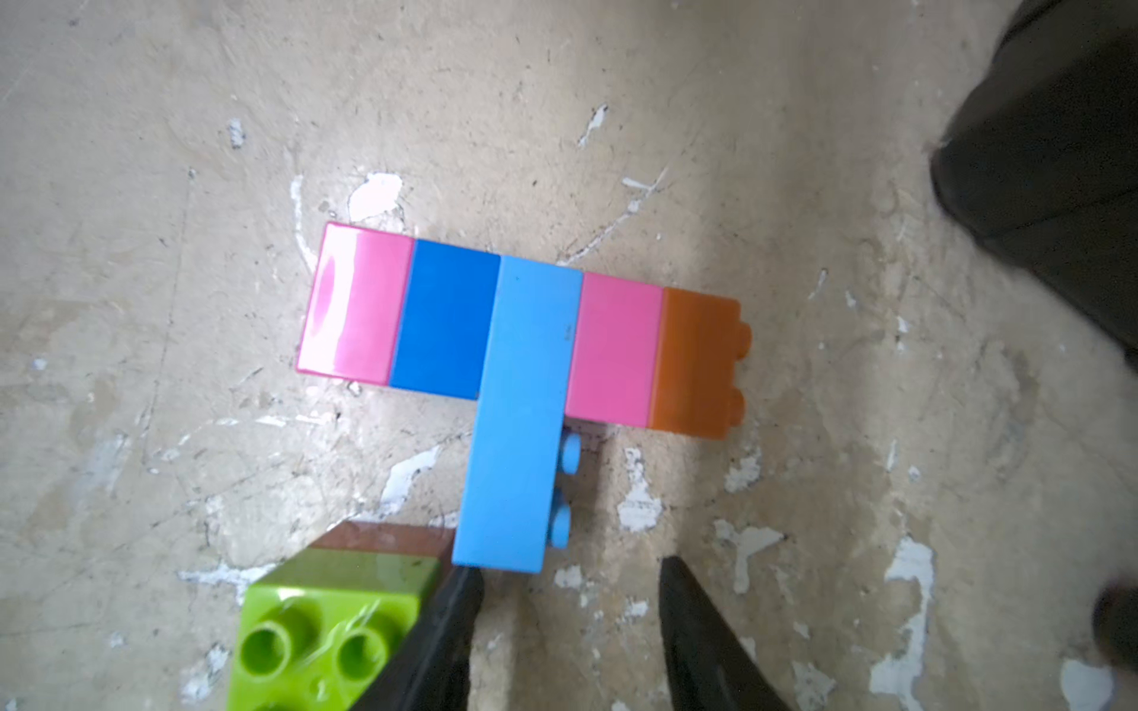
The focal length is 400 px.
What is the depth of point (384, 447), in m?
0.114
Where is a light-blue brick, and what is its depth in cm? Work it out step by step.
Pixel: (507, 497)
Edges: (478, 409), (562, 422)
Size in pixels = sqrt((562 - 478)**2 + (422 - 409)**2) = 85 px
Actual size ~ 1.9 cm
Distance = focal length * actual size / size in pixels = 400 * 1.9 / 85 = 8.9 cm
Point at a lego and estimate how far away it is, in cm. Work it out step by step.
Pixel: (448, 302)
Edges: (432, 393), (458, 247)
Size in pixels = sqrt((458 - 432)**2 + (393 - 247)**2) = 148 px
Actual size ~ 3.1 cm
Distance = focal length * actual size / size in pixels = 400 * 3.1 / 148 = 8.4 cm
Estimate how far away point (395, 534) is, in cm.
10.5
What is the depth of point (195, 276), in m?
0.113
